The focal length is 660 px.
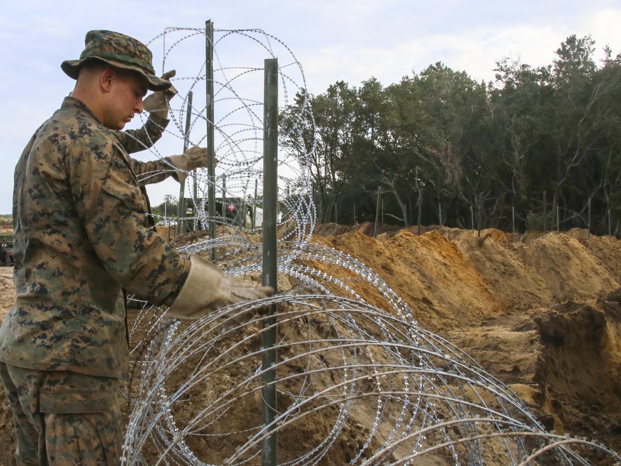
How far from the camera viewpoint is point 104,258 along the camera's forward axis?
86.6 inches

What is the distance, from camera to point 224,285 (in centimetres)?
247

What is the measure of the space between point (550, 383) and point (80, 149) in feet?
25.0

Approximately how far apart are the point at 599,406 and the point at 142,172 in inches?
274

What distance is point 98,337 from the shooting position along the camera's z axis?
2313mm

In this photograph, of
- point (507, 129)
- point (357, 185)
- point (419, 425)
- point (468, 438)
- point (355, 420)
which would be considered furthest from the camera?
point (357, 185)

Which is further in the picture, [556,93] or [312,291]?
[556,93]

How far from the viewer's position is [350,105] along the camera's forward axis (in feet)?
111

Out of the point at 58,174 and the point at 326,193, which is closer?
the point at 58,174

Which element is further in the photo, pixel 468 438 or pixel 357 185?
pixel 357 185

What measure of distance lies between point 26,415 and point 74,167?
35.9 inches

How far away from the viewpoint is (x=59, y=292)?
226cm

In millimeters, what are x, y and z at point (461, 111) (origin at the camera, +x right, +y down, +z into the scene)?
(7510, -6030, 32999)

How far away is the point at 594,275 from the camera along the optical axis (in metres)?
17.4

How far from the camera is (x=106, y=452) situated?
226 centimetres

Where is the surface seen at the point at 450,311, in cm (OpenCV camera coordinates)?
(276, 153, 1305)

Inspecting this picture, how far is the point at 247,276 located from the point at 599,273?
44.1ft

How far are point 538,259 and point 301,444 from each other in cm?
1420

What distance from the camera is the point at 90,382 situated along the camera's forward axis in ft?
7.51

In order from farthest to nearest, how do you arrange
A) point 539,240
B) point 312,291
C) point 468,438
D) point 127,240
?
point 539,240, point 312,291, point 127,240, point 468,438

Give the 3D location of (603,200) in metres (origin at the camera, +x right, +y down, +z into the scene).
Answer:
(13.14, -1.45, 30.01)

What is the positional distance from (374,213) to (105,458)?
123ft

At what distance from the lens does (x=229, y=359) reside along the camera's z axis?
5018 mm
